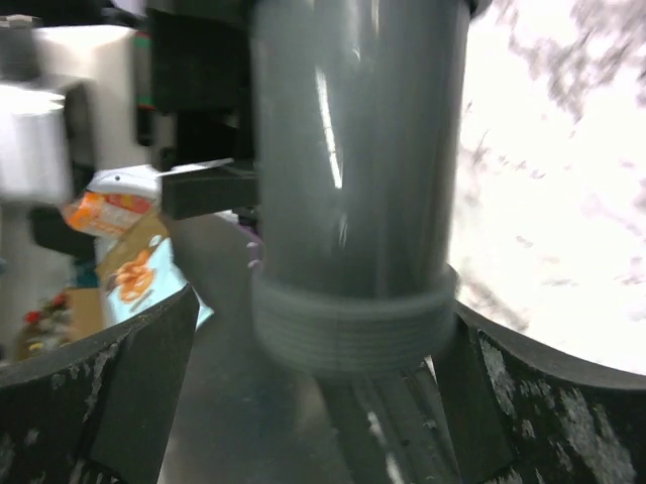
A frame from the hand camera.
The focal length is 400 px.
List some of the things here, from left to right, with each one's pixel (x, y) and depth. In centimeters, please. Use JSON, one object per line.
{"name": "brown cardboard box", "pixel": [86, 306], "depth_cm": 187.0}
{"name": "light blue snack package", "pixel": [139, 272], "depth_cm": 76.2}

